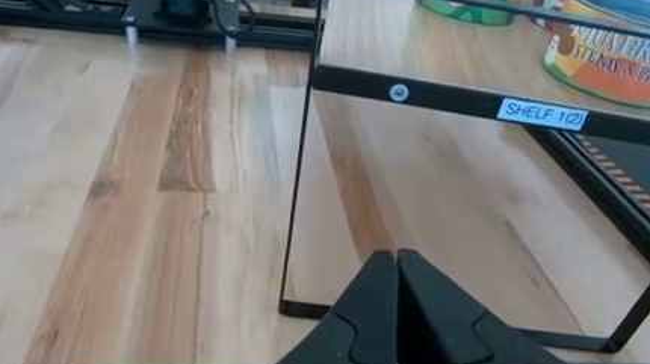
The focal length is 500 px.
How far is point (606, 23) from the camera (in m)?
0.191
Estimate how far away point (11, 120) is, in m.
0.385
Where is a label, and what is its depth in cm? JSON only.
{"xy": [516, 111], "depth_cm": 20.0}
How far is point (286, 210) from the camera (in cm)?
34.9
